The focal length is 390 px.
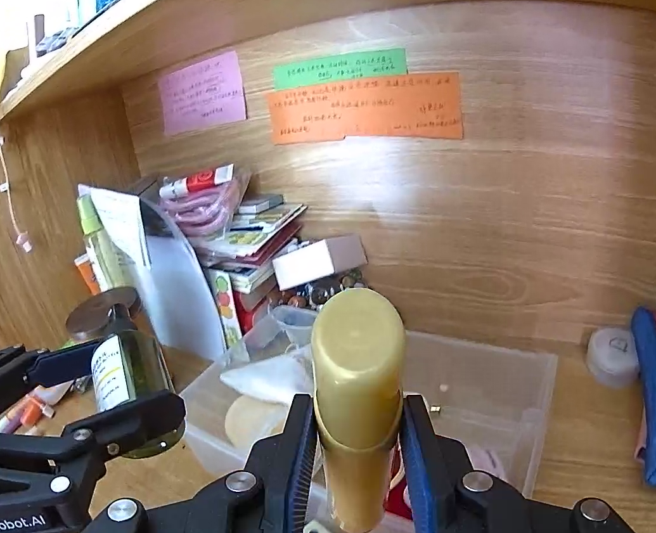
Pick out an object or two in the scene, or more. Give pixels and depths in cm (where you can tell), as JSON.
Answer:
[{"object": "gold UV sunscreen bottle", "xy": [357, 391], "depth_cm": 9.2}, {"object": "clear plastic bin", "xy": [525, 398]}]

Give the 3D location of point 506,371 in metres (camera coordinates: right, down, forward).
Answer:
(0.138, 0.079, 0.273)

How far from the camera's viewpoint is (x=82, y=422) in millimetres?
117

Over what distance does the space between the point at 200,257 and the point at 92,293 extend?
22.9cm

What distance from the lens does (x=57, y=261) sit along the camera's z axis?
17.37 inches

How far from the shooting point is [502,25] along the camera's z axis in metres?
0.267

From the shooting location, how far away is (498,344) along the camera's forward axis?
397mm

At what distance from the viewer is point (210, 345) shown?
1.432 feet

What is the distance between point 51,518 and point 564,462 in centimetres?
32.8

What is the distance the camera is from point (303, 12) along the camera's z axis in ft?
0.952

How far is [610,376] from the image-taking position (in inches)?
11.43

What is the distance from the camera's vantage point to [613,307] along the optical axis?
321 mm

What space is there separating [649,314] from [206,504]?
395 mm

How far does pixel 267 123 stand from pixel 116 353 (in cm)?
33.2

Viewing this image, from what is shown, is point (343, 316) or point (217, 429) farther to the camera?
point (217, 429)

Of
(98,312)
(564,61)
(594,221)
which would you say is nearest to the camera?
(564,61)

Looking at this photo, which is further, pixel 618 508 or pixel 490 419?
pixel 490 419

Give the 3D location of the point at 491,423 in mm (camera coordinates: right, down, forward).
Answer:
(138, 131, 291)
